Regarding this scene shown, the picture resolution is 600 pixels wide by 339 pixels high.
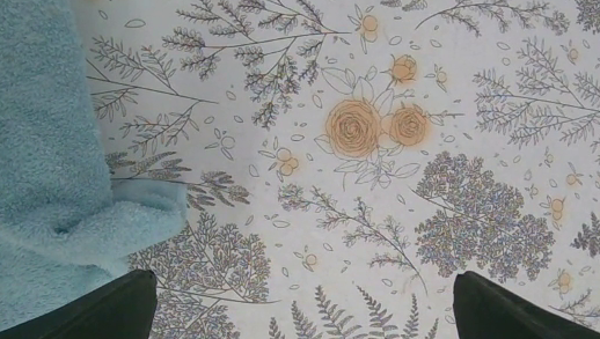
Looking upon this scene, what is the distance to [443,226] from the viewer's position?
35.6 cm

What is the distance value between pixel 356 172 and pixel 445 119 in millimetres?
78

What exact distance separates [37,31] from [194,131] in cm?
10.3

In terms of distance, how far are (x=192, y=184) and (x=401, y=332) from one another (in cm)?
17.9

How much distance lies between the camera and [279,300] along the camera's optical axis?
325 millimetres

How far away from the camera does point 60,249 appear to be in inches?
9.06

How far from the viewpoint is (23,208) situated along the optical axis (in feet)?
0.75

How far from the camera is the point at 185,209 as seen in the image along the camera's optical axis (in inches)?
11.98

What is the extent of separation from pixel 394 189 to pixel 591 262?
186 millimetres

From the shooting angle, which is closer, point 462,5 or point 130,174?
point 130,174

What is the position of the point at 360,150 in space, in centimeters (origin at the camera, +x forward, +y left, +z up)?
(34.1, -4.2, 1.2)

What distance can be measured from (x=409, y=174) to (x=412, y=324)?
0.11m

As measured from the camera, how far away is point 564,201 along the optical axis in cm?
38.4

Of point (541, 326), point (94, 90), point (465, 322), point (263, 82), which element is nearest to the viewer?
point (541, 326)

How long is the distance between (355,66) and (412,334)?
0.635 ft

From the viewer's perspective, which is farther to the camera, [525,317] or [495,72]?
[495,72]

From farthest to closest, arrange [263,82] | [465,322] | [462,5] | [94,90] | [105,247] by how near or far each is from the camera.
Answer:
[462,5] → [263,82] → [94,90] → [105,247] → [465,322]

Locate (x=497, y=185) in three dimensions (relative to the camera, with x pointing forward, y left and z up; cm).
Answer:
(36.9, -14.8, -1.2)

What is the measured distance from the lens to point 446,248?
357 mm

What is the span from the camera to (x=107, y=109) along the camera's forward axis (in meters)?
0.30

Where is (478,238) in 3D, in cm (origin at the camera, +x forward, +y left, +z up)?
(36.4, -13.3, -5.2)

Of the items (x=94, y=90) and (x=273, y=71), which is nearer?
(x=94, y=90)

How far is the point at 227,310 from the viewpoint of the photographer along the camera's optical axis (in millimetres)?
316
